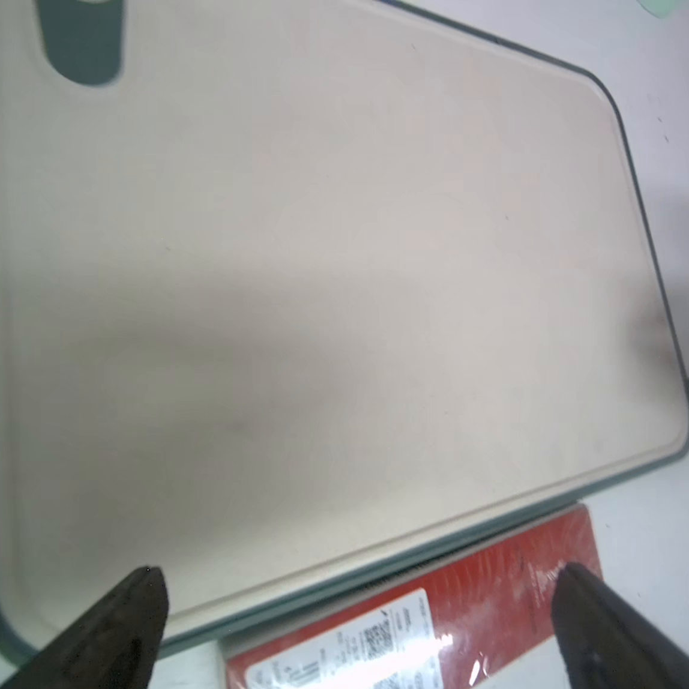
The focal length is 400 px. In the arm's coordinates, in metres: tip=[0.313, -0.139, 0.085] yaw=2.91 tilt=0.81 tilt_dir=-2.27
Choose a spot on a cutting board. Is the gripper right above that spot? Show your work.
Cutting board: pixel (325, 338)
Going straight down, the gripper lands at: (284, 532)
Offset right in the picture ≈ 0.014 m
Offset up in the picture ≈ 0.075 m
Picture right, in the arm's axes = (cos(yaw), sin(yaw)) = (cos(2.91), sin(2.91)) = (-0.973, 0.230)
Picture up, in the arm's axes = (-sin(yaw), cos(yaw)) = (-0.230, -0.973)
Move = offset right · picture right + offset up · picture up = 0.014 · (-0.973, 0.230) + 0.075 · (-0.230, -0.973) = (-0.031, -0.070) m
Goal = tip + move = (0.313, -0.139) + (-0.031, -0.070) = (0.282, -0.209) m
Distance to move = √((-0.031)² + (-0.070)²) = 0.077 m
Lined up (within 0.02 m)? 0.077 ≥ 0.02, so no
